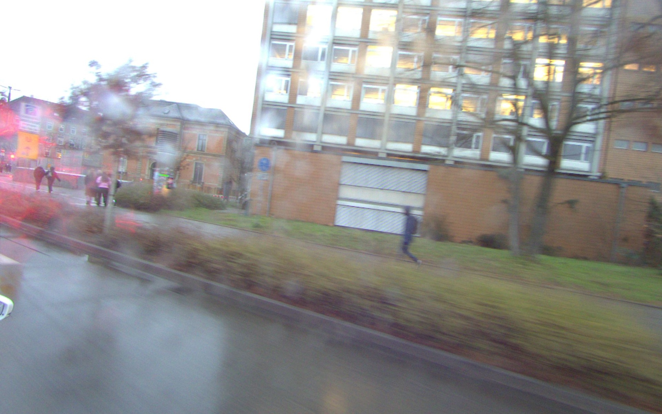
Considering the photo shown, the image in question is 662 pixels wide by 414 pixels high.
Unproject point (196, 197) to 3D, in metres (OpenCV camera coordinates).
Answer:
(-10.12, -1.34, 25.22)

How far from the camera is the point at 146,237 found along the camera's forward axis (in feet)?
24.6

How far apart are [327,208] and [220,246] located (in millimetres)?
17160

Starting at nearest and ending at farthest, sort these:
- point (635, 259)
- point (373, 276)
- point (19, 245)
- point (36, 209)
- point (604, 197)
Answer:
point (373, 276)
point (19, 245)
point (36, 209)
point (635, 259)
point (604, 197)

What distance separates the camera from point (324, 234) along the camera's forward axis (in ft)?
47.3

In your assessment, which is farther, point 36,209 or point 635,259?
point 635,259

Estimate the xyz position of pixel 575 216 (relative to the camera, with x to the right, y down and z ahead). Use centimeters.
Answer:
(1494, 2, 2092)

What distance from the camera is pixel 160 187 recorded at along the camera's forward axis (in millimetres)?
17782

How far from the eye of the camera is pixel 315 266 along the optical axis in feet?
18.4

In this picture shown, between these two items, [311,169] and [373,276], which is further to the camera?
[311,169]

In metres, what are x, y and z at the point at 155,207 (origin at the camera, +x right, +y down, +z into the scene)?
(-8.93, -0.42, 17.12)

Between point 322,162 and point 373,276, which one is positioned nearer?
point 373,276

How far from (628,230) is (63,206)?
28247mm

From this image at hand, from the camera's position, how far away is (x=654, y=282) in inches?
448

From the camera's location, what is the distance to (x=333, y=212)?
76.8 feet

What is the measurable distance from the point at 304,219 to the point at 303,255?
17611 mm

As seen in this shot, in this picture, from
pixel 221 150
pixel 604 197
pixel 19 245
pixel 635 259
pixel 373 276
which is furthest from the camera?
pixel 221 150

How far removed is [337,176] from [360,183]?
159cm

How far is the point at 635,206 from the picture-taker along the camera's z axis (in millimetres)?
20365

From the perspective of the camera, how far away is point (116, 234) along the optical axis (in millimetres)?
7827

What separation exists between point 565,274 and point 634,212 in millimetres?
14656

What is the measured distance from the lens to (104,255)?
286 inches

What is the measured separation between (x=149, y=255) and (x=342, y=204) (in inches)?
658
